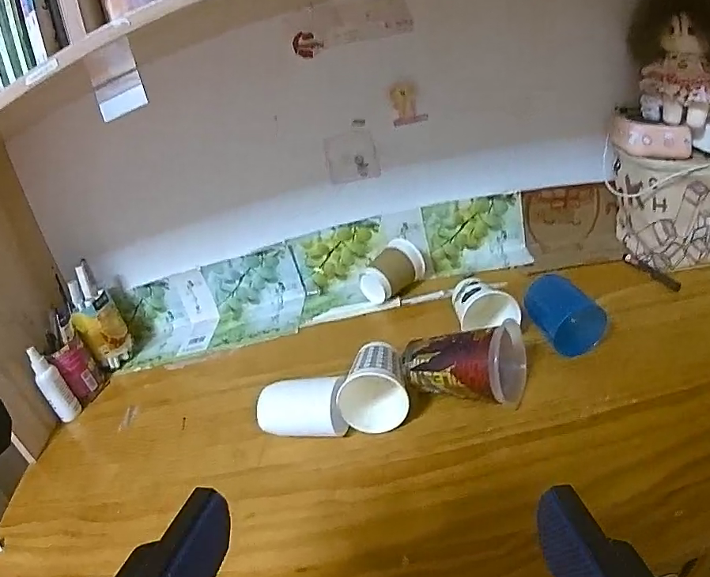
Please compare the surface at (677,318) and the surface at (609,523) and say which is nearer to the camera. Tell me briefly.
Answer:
The surface at (609,523) is closest.
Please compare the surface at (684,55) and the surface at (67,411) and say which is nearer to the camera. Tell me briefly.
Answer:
The surface at (684,55) is closest.
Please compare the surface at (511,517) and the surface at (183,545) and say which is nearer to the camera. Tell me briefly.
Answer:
The surface at (183,545) is closest.
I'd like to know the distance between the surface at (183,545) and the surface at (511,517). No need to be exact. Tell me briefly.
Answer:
Straight line: 0.35 m.
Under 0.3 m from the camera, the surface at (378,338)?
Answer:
no
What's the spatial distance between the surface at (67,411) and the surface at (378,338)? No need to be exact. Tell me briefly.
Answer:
It's about 0.51 m.
